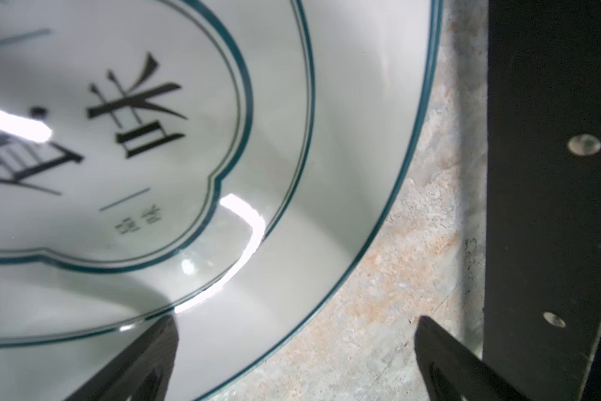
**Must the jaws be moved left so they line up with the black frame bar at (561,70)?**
No

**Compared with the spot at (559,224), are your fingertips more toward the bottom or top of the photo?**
Bottom

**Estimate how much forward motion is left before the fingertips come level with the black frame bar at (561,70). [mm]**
37mm

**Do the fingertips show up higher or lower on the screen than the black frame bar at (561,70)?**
Lower

